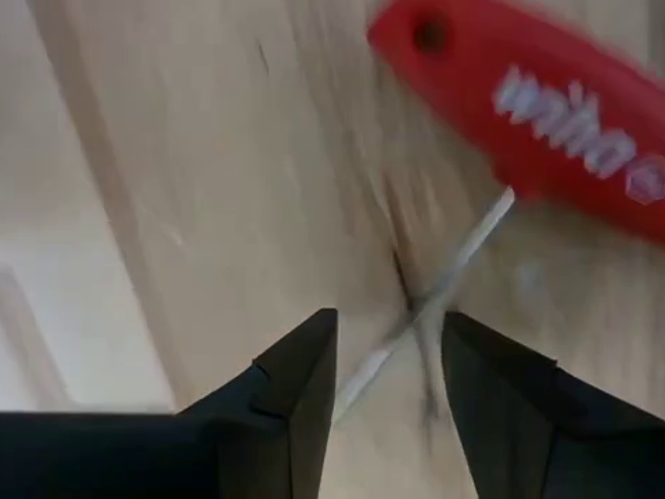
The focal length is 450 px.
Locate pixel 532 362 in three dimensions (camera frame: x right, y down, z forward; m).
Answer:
(0.034, 0.019, 0.074)

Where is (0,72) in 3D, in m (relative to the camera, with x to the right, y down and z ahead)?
(-0.087, -0.046, 0.120)

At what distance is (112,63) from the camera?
0.110m

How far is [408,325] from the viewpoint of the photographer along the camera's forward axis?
0.110 m

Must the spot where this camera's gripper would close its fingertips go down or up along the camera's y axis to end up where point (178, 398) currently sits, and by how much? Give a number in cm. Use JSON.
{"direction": "down", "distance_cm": 2.7}

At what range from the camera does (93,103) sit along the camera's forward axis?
0.115 metres

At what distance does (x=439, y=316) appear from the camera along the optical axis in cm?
10.7

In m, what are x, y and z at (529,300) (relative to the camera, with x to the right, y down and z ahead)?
(0.045, 0.011, 0.099)

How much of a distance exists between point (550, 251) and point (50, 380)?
16.5 centimetres

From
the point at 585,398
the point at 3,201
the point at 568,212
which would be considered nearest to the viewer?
the point at 585,398

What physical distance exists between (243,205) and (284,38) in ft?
0.131

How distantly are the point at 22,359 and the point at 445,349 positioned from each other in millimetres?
146

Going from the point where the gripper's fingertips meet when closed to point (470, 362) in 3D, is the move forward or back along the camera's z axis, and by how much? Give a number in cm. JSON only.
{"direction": "back", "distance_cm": 2.5}

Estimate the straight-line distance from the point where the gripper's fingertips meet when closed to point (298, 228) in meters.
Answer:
0.034

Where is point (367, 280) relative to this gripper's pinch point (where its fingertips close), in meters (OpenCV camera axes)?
(-0.006, -0.012, 0.001)

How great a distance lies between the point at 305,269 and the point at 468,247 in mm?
40

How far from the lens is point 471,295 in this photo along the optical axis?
103mm

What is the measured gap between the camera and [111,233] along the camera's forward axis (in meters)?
0.128

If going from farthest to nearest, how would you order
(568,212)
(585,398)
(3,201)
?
(3,201)
(568,212)
(585,398)

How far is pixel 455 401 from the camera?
0.310 feet

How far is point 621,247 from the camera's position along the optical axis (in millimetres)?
90

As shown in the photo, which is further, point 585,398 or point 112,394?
point 112,394

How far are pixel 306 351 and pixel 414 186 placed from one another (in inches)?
1.69

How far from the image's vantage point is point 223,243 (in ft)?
0.387

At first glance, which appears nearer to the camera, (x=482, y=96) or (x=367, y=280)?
(x=482, y=96)

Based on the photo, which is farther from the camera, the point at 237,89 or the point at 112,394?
the point at 112,394

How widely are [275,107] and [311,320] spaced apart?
0.159 ft
